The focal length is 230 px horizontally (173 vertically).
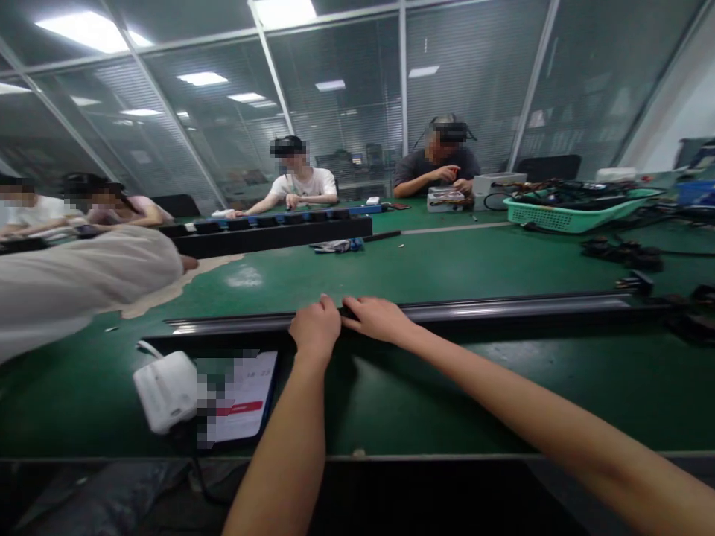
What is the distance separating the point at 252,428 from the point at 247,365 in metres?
0.116

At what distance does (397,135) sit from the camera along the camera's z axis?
183.28 inches

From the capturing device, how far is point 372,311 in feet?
1.114

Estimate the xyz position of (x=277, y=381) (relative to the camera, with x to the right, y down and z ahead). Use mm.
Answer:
(-117, 223, 335)

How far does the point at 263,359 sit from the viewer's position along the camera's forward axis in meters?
0.371

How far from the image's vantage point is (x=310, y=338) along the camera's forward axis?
0.308 meters

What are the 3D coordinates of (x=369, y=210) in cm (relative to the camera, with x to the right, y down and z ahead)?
(6.4, -39.5, 123.1)

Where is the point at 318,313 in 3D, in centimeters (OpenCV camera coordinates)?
(-5.7, 9.0, 34.3)

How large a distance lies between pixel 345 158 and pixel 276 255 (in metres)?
3.787

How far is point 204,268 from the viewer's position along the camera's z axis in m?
0.798

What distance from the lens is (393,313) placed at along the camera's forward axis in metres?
0.336

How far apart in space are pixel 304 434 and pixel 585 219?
3.203ft

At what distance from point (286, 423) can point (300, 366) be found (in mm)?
73

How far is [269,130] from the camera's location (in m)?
6.027

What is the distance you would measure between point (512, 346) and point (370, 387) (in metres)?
0.268

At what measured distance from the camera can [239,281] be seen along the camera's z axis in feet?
2.209

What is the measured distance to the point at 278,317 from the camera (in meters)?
0.476
